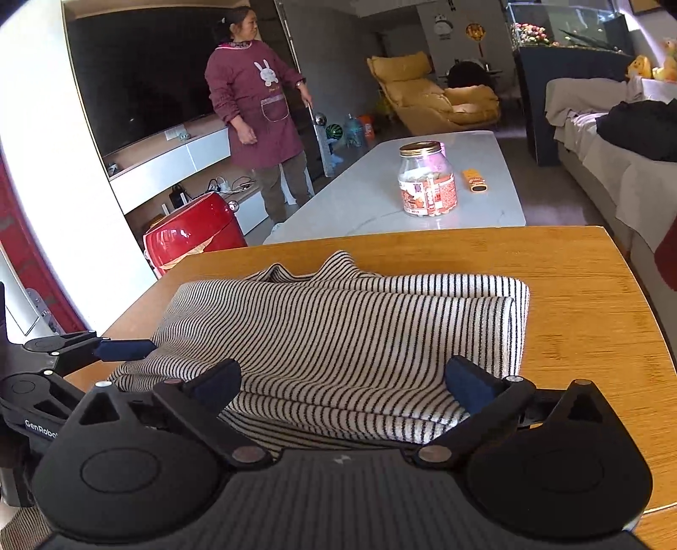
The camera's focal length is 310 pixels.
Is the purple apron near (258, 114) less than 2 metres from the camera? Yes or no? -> yes
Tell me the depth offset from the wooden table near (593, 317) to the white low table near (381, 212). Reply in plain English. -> 0.557 metres more distance.
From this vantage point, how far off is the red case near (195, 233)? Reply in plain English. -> The camera is 0.686 metres from the red case near (195, 233).
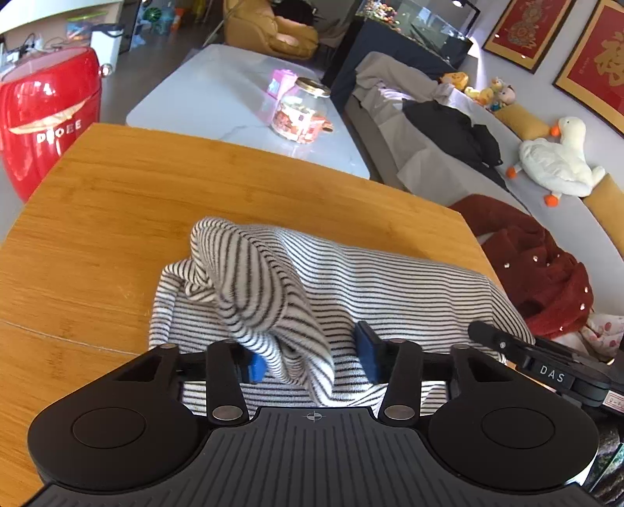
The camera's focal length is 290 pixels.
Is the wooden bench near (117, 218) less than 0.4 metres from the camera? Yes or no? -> yes
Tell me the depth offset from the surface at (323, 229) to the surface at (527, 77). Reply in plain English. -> 1.071 metres more distance.
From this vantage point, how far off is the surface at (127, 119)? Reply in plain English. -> The camera is 0.476 metres from the surface at (127, 119).
